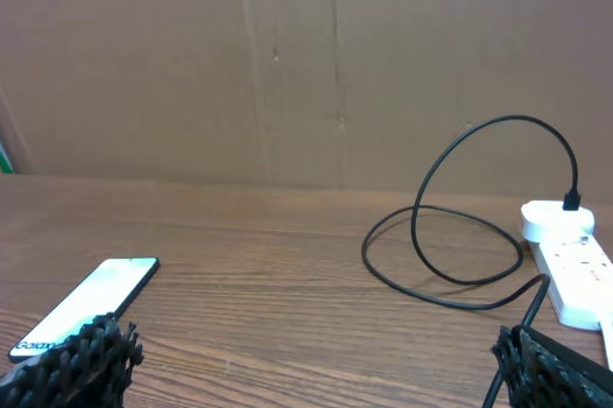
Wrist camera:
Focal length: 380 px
With respect to the gripper tips, the lateral displacement of the phone is twenty-four centimetres left.
To be level with the phone, the gripper must still advance twenty-seven centimetres.
